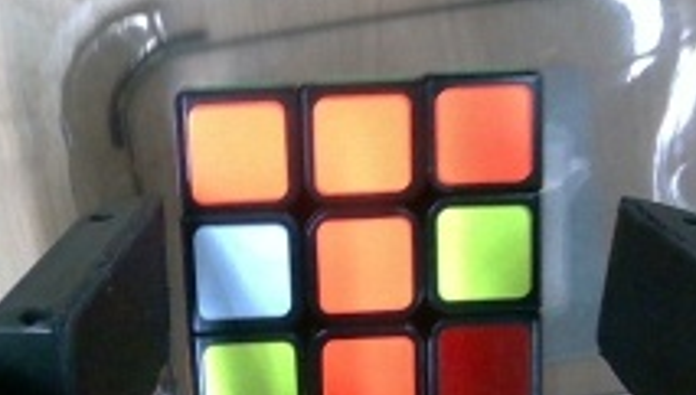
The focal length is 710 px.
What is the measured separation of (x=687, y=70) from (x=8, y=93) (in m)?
0.161

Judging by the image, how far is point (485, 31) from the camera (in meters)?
0.169

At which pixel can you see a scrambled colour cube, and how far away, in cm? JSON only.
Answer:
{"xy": [361, 262], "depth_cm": 11.4}

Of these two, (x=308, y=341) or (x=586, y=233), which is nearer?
(x=308, y=341)

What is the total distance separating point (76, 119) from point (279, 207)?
76 mm

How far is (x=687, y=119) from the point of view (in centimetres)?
17.6

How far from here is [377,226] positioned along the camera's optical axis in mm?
114

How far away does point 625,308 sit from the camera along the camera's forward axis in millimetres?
108

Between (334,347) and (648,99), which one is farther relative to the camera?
(648,99)

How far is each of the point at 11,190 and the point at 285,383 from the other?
0.089 meters

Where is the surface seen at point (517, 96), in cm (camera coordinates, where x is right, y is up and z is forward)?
(2.6, 1.5, 11.0)

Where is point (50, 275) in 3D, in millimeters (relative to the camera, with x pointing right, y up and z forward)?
(-33, -9, 78)

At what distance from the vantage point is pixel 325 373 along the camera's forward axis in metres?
0.120

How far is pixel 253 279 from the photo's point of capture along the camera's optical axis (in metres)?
0.114

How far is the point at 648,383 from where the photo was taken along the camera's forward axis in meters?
0.096

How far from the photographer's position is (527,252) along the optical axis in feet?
0.381
